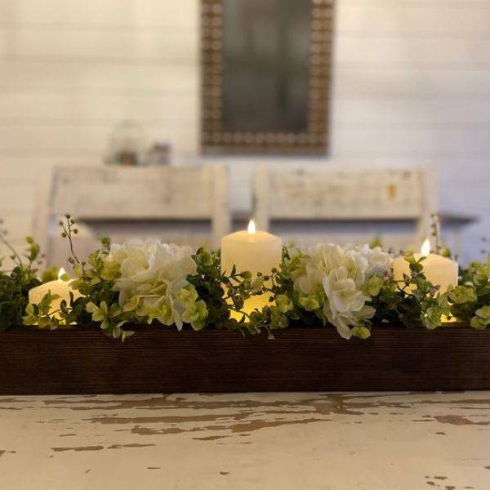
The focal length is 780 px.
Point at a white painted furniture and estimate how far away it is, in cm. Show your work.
Position in the image: (134, 205)
Endpoints: (37, 210), (227, 200)
Size in the image = √((227 − 37)² + (210 − 200)²) = 190 px
Real size ≈ 41.8 cm
Depth = focal length × real size ÷ size in the image = 780 × 41.8 ÷ 190 = 171.6 cm
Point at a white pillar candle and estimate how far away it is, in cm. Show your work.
Position in the image: (251, 259)
Endpoints: (250, 222), (253, 309)
Size in the image = √((253 − 250)² + (309 − 222)²) = 87 px
Real size ≈ 11.3 cm
Depth = focal length × real size ÷ size in the image = 780 × 11.3 ÷ 87 = 101.3 cm
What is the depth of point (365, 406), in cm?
92.7
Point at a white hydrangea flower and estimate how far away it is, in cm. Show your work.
Position in the image: (340, 282)
Endpoints: (306, 309), (380, 249)
Size in the image = √((380 − 306)² + (309 − 249)²) = 95 px
Real size ≈ 11.6 cm
Depth = focal length × real size ÷ size in the image = 780 × 11.6 ÷ 95 = 95.2 cm
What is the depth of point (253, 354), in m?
0.949
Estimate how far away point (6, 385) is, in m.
0.955
